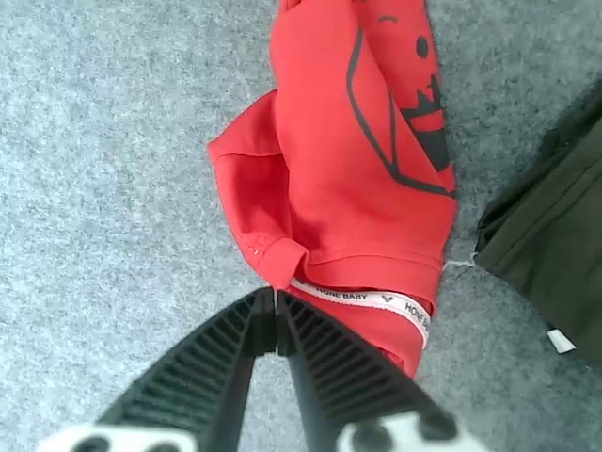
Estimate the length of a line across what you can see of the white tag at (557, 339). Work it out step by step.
Physical span ≈ 1.5 cm
Endpoints: (549, 331), (568, 351)
Span in pixels = sqrt((568 - 549)^2 + (351 - 331)^2) = 28 px
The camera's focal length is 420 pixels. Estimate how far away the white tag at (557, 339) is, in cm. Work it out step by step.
Depth = focal length * physical span / span in pixels = 420 * 1.5 / 28 = 22.5 cm
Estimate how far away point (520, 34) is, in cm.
23.0
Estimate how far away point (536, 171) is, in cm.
23.4
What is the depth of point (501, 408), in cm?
25.2
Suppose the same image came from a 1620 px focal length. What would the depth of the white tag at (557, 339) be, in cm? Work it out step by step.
Depth = focal length * physical span / span in pixels = 1620 * 1.5 / 28 = 86.8 cm
